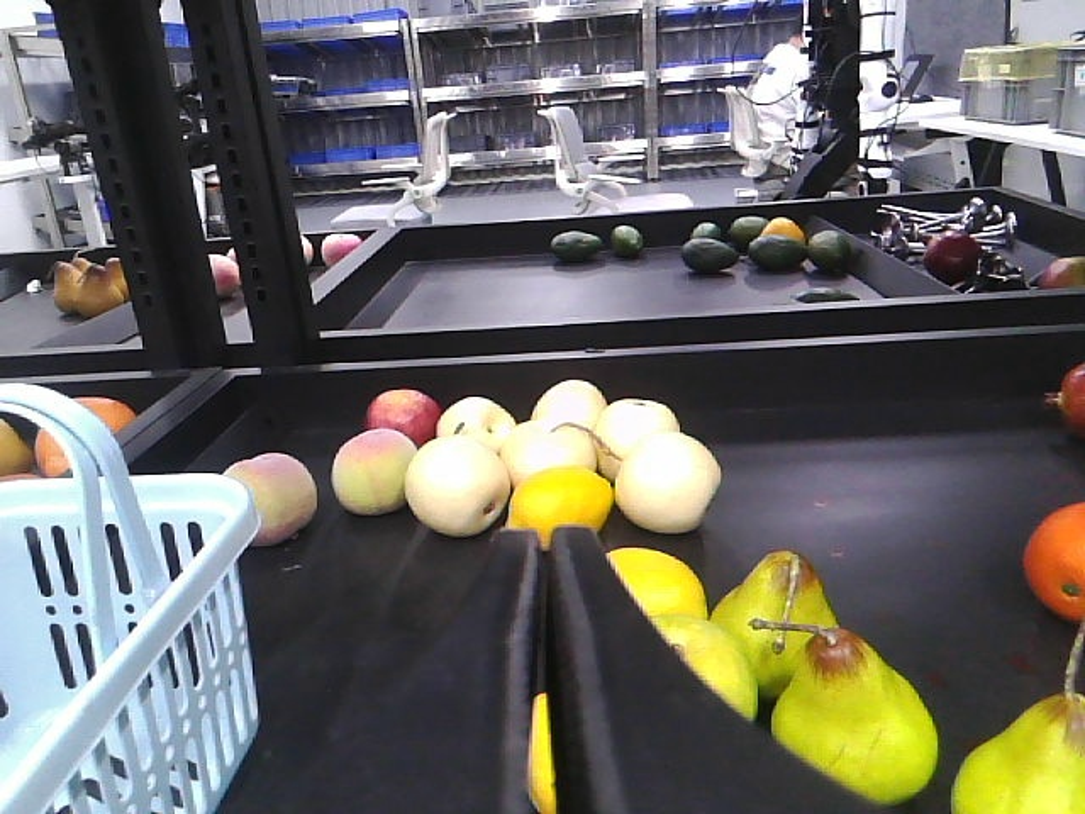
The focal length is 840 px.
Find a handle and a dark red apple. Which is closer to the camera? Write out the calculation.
Handle: at (80, 433), depth ≈ 33.6 cm
Dark red apple: at (951, 258), depth ≈ 121.2 cm
Compare the depths: 33.6 < 121.2
Closer to the camera: handle
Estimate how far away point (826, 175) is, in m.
2.453
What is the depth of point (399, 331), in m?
0.989
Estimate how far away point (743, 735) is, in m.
0.070
